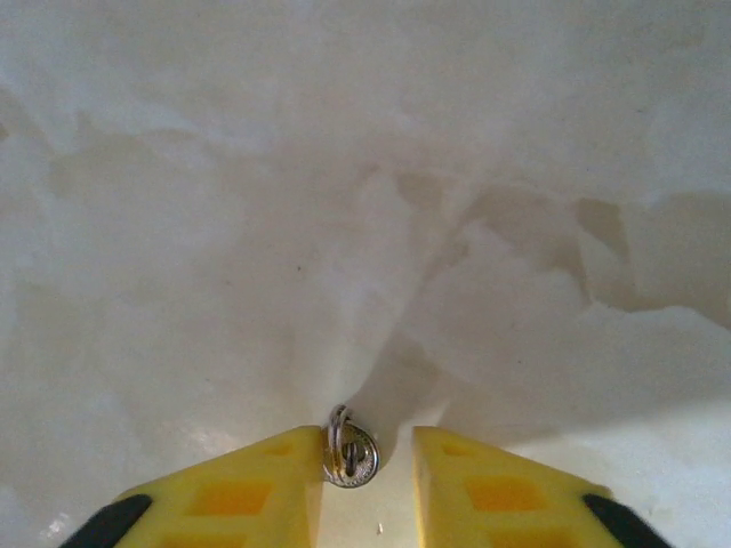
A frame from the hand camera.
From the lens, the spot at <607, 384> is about nine centimetres away.
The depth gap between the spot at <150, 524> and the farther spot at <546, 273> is three centimetres.
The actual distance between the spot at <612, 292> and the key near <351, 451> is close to six centimetres.
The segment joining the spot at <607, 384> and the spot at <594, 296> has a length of two centimetres.
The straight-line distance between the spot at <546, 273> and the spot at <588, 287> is one centimetre.
